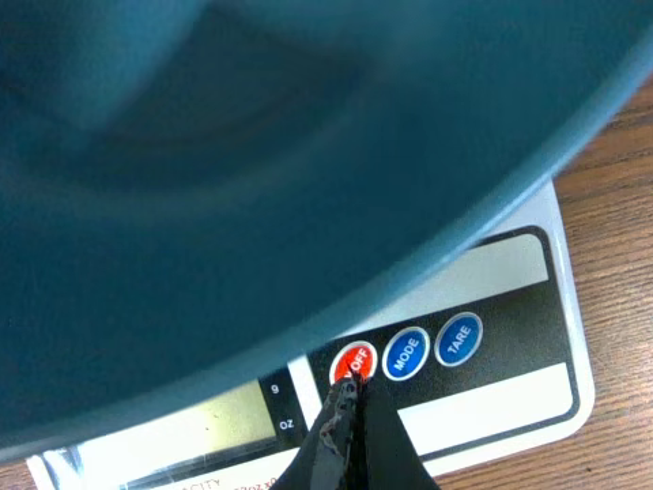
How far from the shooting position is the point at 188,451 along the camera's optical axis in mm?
122

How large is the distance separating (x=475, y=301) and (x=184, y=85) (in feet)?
0.291

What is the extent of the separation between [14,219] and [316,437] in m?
0.063

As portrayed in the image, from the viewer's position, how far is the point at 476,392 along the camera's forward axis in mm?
116

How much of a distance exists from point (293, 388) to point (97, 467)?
0.057 meters

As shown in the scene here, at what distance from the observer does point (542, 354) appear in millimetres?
114

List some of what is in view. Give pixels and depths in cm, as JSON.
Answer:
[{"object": "bowl", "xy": [204, 177], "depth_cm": 9.3}]

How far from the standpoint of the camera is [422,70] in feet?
0.260

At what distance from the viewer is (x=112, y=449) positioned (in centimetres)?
12.3

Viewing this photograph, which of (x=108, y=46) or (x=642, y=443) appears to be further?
(x=642, y=443)

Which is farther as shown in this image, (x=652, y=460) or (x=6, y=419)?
(x=652, y=460)

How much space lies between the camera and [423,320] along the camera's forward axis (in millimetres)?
115

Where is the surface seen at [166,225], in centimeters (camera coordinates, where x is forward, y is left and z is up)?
(7.9, 2.7, 0.3)

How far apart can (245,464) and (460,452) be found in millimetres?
59

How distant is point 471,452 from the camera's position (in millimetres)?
120

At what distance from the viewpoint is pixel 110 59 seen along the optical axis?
0.342ft

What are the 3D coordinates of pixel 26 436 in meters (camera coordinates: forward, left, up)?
(0.034, 0.022, -0.014)
